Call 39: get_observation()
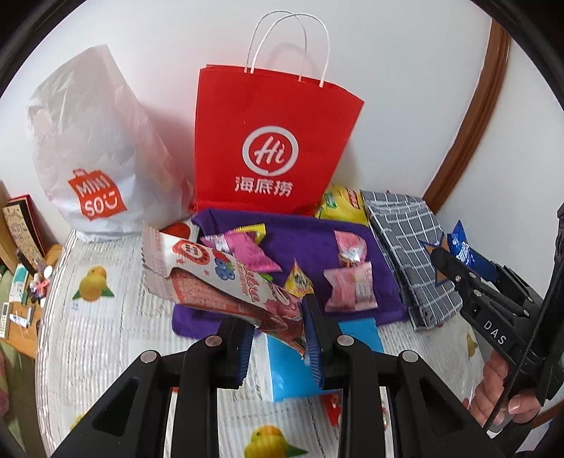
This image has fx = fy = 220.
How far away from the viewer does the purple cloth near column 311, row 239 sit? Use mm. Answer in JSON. {"estimate_mm": 410}
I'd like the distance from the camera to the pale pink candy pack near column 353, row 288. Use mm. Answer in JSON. {"estimate_mm": 323}
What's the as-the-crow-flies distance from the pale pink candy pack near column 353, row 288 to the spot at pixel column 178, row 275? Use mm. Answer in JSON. {"estimate_mm": 304}
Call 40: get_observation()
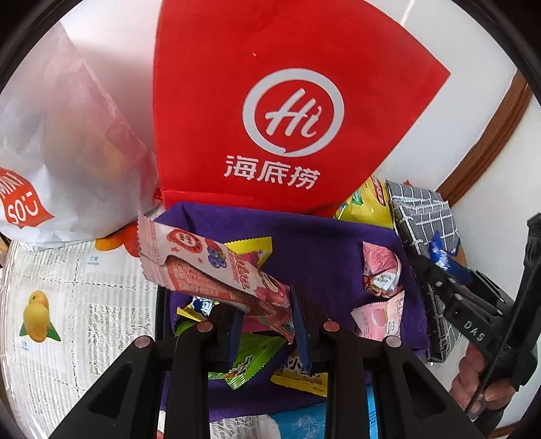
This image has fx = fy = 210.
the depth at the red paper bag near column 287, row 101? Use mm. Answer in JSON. {"estimate_mm": 134}
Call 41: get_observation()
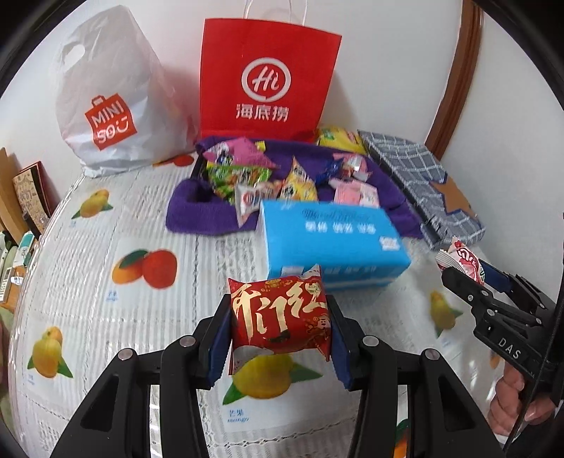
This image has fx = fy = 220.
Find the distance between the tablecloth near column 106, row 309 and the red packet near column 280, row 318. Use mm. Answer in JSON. {"estimate_mm": 195}
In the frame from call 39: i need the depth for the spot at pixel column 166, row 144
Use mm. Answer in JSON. {"estimate_mm": 356}
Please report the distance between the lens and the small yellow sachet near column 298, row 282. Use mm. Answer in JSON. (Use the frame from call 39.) {"estimate_mm": 284}
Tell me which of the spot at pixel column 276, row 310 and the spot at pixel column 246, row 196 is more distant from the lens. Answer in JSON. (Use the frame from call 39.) {"estimate": "spot at pixel column 246, row 196"}
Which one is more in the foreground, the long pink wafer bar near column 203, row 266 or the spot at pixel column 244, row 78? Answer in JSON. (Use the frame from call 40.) {"estimate": "long pink wafer bar near column 203, row 266"}
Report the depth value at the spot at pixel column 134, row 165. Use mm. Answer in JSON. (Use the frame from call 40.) {"estimate_mm": 178}
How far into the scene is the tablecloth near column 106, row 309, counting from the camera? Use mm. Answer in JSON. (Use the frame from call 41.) {"estimate_mm": 165}
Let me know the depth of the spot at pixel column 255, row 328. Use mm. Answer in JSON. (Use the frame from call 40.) {"estimate_mm": 140}
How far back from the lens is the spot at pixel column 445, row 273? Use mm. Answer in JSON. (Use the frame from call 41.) {"estimate_mm": 145}
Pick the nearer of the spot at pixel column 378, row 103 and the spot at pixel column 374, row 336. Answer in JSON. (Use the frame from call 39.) {"estimate": "spot at pixel column 374, row 336"}
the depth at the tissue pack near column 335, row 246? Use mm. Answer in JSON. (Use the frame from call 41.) {"estimate_mm": 191}
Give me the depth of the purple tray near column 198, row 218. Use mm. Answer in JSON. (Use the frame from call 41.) {"estimate_mm": 234}
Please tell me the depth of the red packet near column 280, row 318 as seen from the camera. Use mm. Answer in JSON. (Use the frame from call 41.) {"estimate_mm": 96}
